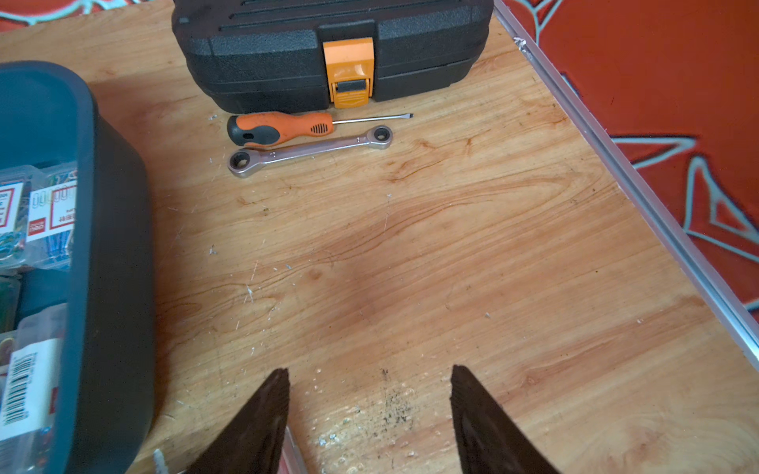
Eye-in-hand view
**What width must the gripper clear to close on the orange latch?**
Something like 3.6 centimetres.

**From the camera's point of view, is the wrench or the black case @ (249, 43) farther away?**
Looks like the wrench.

**Please report the distance between the lens and the screwdriver.**
Its depth is about 21.3 centimetres.

